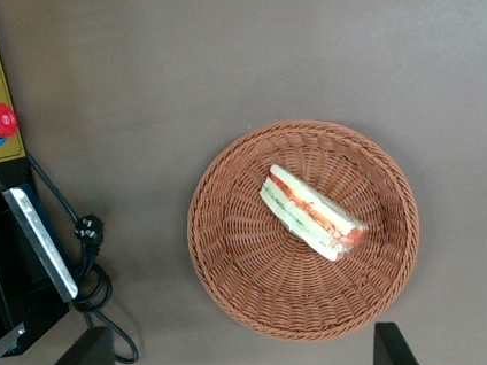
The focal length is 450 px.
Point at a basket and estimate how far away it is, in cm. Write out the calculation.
Location: (267, 278)
Opposite edges: (187, 230), (418, 230)
Apparent size = 418 − 187 = 231 px
Actual size ≈ 29.1 cm
Depth = focal length × actual size / apparent size = 450 × 29.1 / 231 = 56.7 cm
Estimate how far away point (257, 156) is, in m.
0.584
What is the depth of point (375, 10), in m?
0.558
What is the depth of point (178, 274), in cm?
63.5
